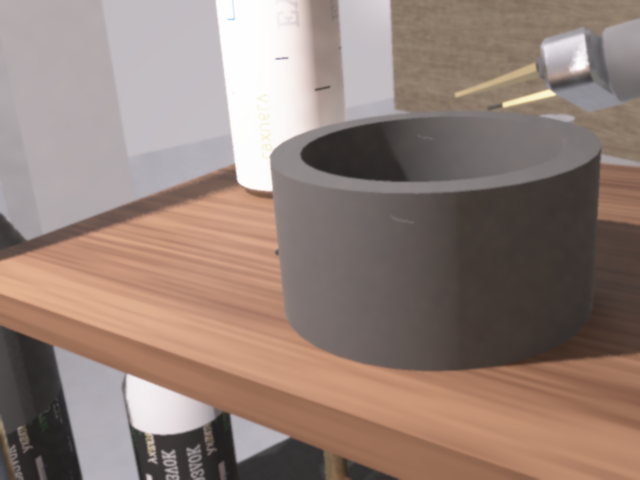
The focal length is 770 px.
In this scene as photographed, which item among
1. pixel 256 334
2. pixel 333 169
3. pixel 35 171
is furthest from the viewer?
pixel 35 171

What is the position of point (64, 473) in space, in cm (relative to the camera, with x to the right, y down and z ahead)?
(-13.5, 12.3, 40.7)

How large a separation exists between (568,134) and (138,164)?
480.7 centimetres

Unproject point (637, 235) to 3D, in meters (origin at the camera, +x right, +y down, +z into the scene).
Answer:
(0.113, -0.002, 0.274)

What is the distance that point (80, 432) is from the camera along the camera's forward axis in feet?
6.847

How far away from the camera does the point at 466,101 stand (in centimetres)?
513.7

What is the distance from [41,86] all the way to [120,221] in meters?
2.233

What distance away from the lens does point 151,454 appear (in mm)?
443

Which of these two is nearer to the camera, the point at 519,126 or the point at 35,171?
the point at 519,126

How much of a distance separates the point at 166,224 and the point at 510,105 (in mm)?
620

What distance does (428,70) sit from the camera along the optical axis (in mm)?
5406

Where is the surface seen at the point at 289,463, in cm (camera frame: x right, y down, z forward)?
(-2.3, 17.0, 58.5)

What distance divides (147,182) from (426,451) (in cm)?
439.9

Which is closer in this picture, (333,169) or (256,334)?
(256,334)

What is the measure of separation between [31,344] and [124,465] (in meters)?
1.675

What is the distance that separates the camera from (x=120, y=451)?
199.1 centimetres

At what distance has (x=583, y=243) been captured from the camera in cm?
20.3

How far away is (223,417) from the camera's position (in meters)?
0.454

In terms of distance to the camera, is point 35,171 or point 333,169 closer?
point 333,169

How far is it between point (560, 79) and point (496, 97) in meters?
4.325

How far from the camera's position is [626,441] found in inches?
6.50

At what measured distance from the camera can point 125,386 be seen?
1.453ft

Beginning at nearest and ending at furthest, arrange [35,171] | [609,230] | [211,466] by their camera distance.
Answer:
1. [609,230]
2. [211,466]
3. [35,171]
